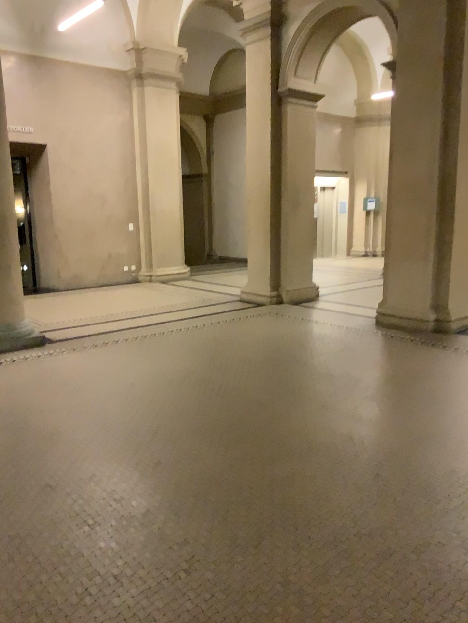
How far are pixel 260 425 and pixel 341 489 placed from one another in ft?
2.93

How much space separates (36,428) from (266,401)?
1.61m

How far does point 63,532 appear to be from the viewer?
7.62ft

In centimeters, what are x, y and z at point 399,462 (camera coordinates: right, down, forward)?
(94, 89, 292)

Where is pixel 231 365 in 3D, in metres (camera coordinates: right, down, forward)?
(-0.01, 0.55, 4.76)

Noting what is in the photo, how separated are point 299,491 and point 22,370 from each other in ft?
9.87

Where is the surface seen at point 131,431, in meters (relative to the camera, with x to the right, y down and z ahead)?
(-0.66, 0.83, 3.40)

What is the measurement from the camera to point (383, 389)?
406 cm

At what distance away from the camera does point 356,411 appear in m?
3.65

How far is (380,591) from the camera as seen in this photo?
196 centimetres

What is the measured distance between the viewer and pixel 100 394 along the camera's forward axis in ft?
13.3

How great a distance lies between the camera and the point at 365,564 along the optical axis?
211 centimetres

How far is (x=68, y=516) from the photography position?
8.03 feet

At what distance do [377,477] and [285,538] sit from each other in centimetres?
73

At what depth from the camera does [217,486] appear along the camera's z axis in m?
2.70

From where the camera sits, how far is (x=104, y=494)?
8.65 ft

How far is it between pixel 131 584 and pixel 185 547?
0.29 meters
